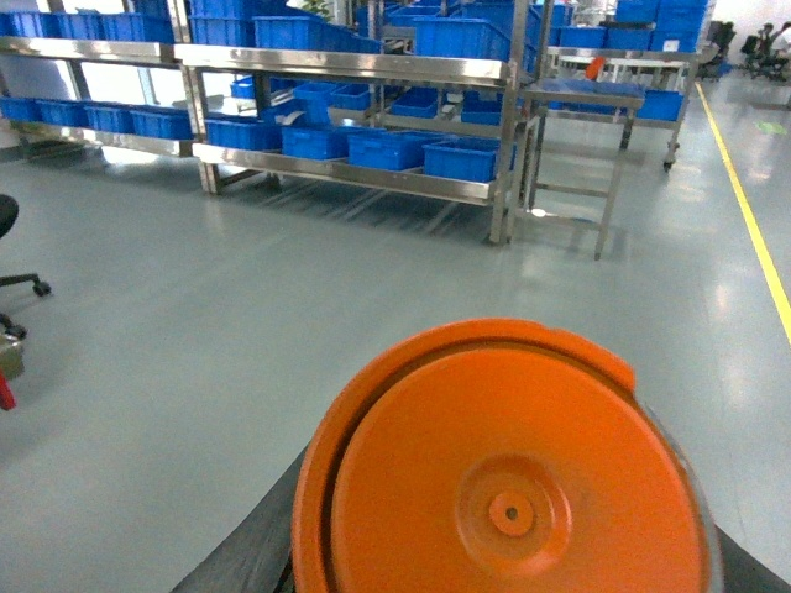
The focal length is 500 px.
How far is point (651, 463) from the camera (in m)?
0.069
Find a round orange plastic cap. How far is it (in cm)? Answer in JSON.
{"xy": [507, 475], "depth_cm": 7.3}
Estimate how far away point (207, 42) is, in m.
2.679
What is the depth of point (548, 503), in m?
0.072
